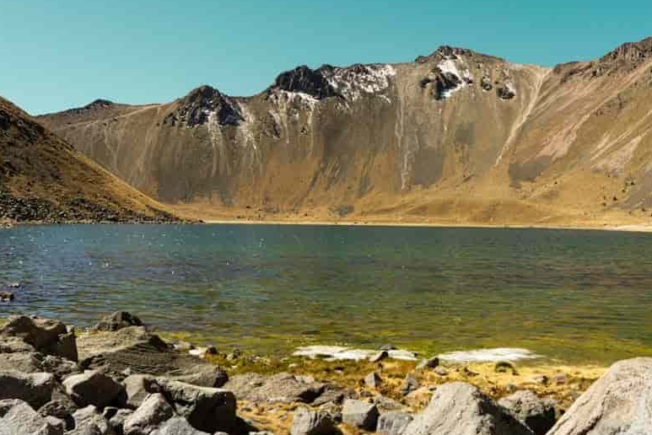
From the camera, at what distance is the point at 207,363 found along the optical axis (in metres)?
18.7

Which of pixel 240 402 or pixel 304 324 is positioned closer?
pixel 240 402

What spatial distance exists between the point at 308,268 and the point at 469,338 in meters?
35.5

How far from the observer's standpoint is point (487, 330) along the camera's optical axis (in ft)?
100

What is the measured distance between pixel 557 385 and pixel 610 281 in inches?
1393

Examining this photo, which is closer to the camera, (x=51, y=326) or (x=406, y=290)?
(x=51, y=326)

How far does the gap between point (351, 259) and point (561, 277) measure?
29801 mm

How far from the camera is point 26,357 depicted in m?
13.8

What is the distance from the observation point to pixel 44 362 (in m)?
14.4

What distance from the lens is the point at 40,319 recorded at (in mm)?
19910

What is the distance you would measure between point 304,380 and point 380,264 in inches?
1953

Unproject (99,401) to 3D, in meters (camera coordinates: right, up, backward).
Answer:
(-5.06, -4.14, -12.47)

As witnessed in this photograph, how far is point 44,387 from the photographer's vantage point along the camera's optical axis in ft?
35.8

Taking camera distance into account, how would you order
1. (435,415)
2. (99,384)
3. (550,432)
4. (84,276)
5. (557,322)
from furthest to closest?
1. (84,276)
2. (557,322)
3. (99,384)
4. (550,432)
5. (435,415)

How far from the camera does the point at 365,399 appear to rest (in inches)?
696

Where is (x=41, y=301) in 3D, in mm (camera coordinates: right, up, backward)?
(-19170, -5714, -37998)

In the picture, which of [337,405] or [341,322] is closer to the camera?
[337,405]

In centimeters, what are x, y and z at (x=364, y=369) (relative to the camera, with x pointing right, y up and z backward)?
(157, -616, -2217)

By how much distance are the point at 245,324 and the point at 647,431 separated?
2798 cm

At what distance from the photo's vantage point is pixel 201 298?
1623 inches

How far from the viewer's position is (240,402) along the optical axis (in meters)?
16.8

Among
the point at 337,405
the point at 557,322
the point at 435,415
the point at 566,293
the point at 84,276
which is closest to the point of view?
the point at 435,415

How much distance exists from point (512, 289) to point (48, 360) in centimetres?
3864
